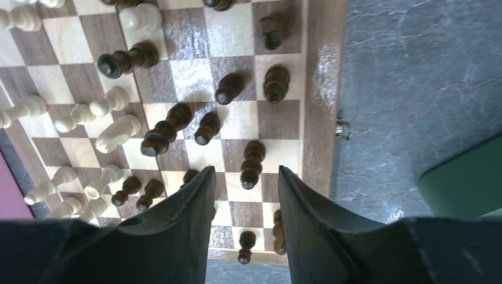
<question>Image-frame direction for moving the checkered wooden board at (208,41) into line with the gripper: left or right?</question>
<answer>right</answer>
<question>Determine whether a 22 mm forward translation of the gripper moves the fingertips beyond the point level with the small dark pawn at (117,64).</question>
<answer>no</answer>
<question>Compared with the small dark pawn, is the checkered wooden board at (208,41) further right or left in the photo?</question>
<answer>right</answer>
